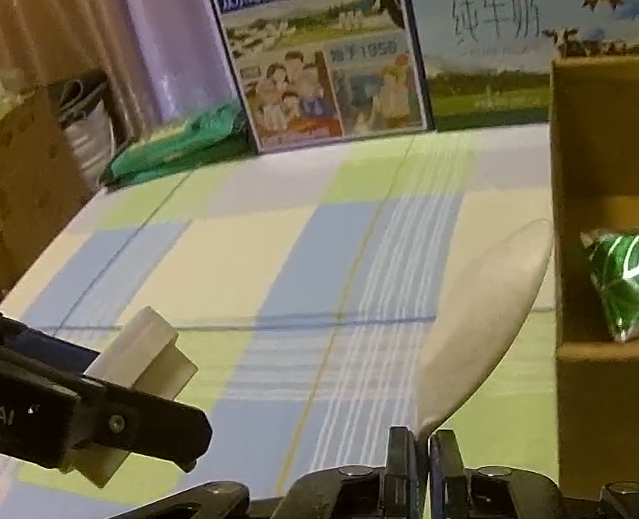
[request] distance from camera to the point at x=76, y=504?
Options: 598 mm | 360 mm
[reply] 360 mm
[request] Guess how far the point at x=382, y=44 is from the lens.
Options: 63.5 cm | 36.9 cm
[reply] 63.5 cm
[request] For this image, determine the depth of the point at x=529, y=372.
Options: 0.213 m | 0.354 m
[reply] 0.354 m
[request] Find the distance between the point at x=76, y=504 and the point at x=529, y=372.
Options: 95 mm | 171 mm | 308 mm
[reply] 308 mm
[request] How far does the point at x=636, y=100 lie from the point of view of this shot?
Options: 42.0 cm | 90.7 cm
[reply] 42.0 cm
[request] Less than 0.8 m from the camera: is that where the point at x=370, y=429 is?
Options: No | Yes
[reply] Yes
